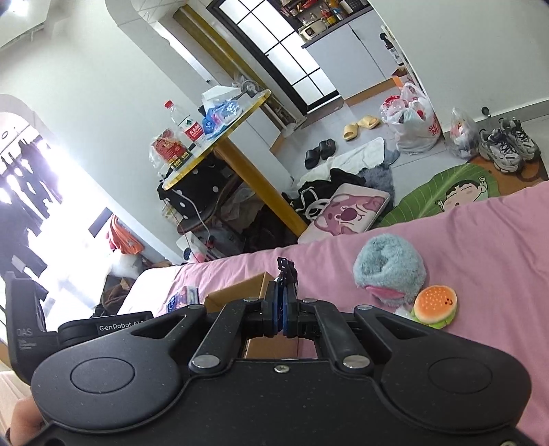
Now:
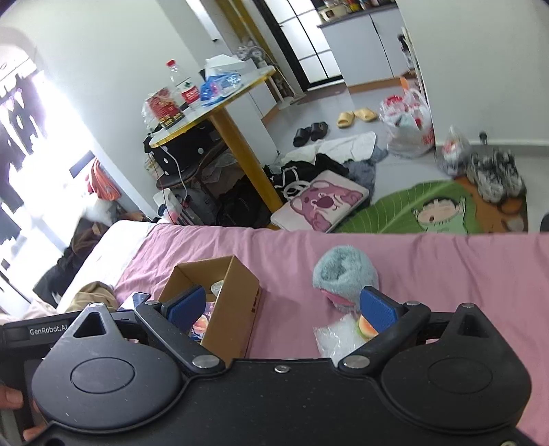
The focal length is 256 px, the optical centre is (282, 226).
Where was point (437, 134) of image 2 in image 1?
[442, 121]
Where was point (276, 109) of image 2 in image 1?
[281, 137]
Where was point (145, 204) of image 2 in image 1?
[169, 251]
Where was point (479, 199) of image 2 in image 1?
[498, 173]
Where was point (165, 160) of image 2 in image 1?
[182, 204]
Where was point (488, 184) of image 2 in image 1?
[503, 155]
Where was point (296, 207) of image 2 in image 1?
[321, 225]
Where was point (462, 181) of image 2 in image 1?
[477, 161]
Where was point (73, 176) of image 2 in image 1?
[93, 235]
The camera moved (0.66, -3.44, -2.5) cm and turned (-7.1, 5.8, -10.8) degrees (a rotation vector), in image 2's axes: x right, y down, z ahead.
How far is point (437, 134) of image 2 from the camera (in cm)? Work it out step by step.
In image 1: (442, 121)
Lens distortion: too large to triangulate
Depth by eye ≈ 100.6 cm
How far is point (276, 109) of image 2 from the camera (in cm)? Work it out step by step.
In image 1: (281, 137)
Lens distortion: too large to triangulate
Depth by eye ≈ 269.8 cm
